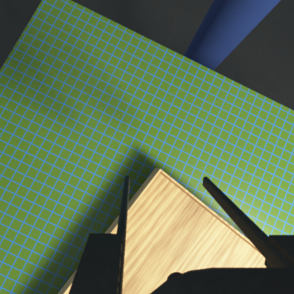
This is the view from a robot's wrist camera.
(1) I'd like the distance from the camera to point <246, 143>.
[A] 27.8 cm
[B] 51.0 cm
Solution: A
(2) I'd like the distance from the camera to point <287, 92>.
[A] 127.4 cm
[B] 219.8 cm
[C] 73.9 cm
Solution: A
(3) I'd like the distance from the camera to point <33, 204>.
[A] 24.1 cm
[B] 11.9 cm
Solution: A
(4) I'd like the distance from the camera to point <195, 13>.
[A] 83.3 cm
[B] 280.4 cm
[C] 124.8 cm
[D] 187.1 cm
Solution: C
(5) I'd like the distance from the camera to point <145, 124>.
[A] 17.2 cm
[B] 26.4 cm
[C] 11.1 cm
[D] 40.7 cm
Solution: B
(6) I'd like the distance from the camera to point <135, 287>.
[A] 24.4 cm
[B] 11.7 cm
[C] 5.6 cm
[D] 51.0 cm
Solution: A
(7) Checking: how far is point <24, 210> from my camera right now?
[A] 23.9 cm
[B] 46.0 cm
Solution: A
